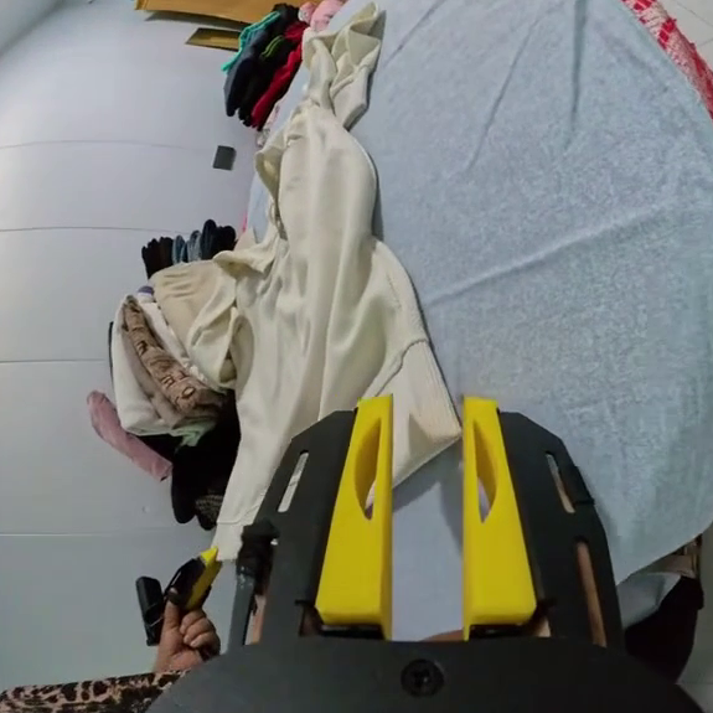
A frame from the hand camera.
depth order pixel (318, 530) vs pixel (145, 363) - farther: pixel (145, 363)
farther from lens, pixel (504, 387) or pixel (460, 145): pixel (460, 145)
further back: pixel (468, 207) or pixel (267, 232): pixel (267, 232)
